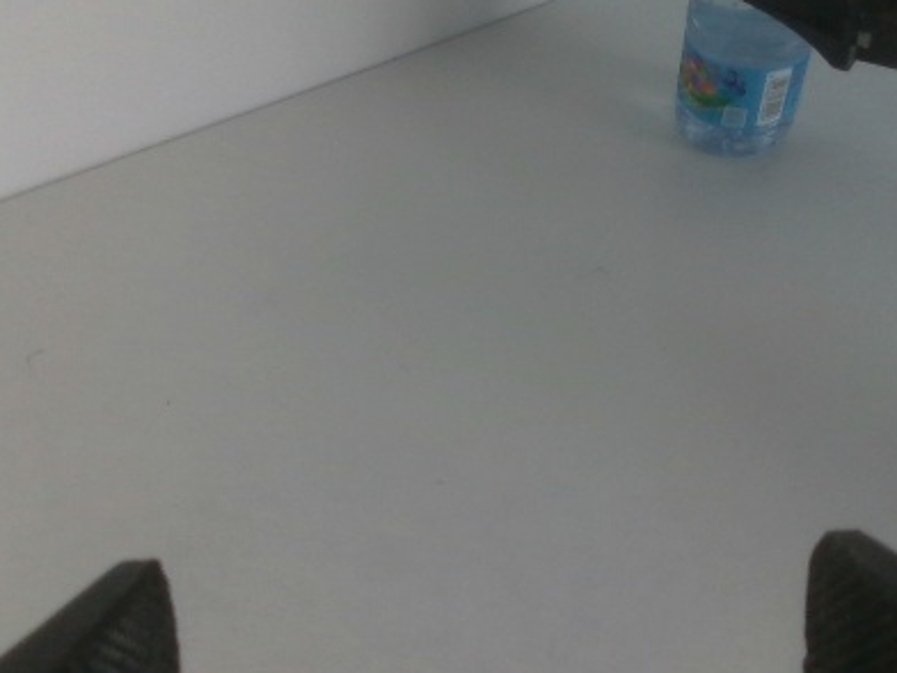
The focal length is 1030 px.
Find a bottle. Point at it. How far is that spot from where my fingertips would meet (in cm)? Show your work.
Where the fingertips would meet: at (512, 607), depth ≈ 11.9 cm
Bottle: at (747, 58), depth ≈ 52.8 cm
Ahead = object depth - fingertip depth = 52.8 - 11.9 = 40.9 cm
Right of the fingertips ≈ 13.2 cm
Down from the fingertips ≈ -18.1 cm
Distance = sqrt(ahead^2 + right^2 + down^2) = sqrt(40.9^2 + 13.2^2 + (-18.1)^2) = 46.6 cm
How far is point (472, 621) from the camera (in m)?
0.411
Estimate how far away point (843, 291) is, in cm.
51.3
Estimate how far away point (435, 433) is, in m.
0.470
